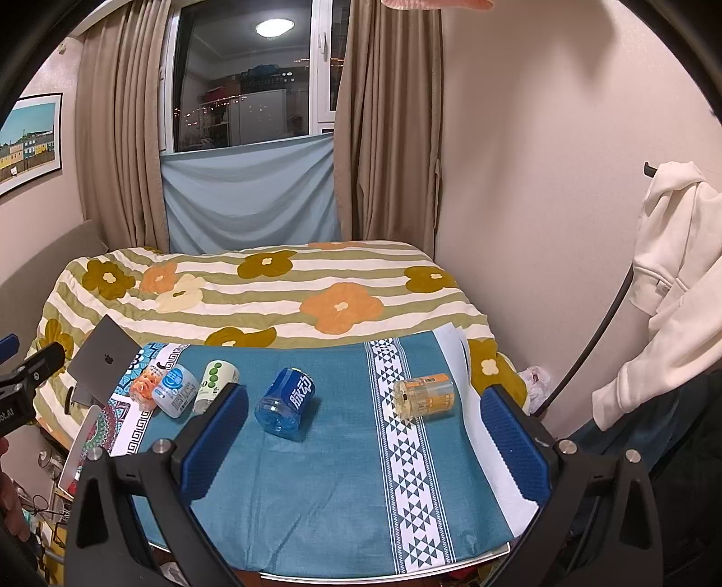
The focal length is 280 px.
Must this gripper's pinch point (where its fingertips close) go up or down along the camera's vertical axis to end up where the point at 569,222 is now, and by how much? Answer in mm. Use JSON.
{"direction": "up", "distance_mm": 276}

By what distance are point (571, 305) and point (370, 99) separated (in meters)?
1.284

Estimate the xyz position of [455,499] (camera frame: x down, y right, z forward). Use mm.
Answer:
(247, 122, 280)

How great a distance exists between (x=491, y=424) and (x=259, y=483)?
328 mm

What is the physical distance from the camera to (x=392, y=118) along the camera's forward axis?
1190 millimetres

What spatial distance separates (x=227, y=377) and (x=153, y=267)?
3.941 feet

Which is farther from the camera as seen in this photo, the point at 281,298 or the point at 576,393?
the point at 281,298

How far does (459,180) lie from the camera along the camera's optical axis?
3.803ft

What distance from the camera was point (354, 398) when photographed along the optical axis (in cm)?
42.9

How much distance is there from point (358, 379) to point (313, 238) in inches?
52.84

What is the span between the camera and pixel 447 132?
1160mm

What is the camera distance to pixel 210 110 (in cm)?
113.7

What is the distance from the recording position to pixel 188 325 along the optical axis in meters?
0.851

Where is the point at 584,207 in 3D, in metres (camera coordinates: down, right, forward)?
(-0.267, 0.596, 0.525)

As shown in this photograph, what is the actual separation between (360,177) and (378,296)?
2.528 ft

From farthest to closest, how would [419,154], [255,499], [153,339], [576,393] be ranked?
[419,154] → [153,339] → [576,393] → [255,499]

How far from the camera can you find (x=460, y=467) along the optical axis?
0.319 m

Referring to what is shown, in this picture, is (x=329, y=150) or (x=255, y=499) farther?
(x=329, y=150)

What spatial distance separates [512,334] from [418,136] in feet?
3.635

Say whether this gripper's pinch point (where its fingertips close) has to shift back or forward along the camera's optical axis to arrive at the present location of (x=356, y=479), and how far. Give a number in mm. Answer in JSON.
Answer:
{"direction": "forward", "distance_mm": 182}

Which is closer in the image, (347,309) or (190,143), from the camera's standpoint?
(347,309)

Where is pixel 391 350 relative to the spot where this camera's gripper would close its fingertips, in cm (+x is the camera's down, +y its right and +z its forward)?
(4.5, 5.7, 39.4)

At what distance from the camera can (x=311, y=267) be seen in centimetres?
116.8

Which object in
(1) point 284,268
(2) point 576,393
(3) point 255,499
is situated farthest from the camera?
(1) point 284,268

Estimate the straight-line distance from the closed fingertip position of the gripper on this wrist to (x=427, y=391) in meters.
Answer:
0.272

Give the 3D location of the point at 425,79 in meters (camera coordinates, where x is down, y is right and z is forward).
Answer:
(-1.194, 0.334, 1.052)

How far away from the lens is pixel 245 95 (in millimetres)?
1143
